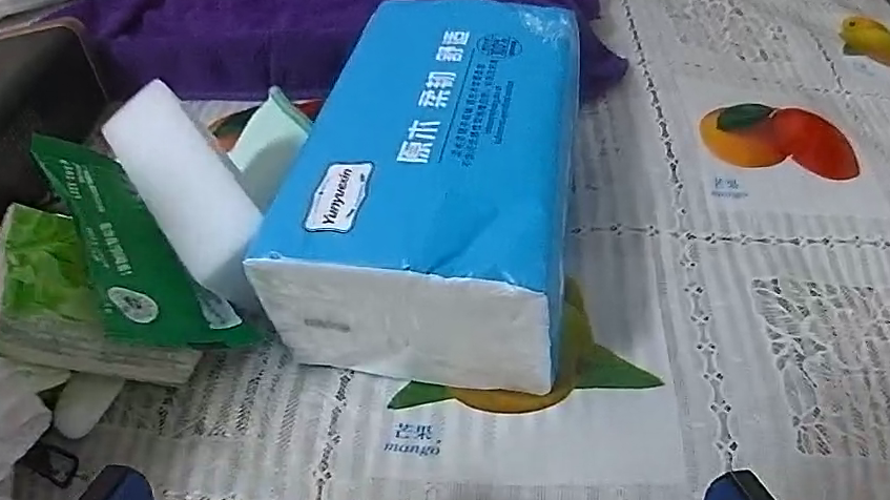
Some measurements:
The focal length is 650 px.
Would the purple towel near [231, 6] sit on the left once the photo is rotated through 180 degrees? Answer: no
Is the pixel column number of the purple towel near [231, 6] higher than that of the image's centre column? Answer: no
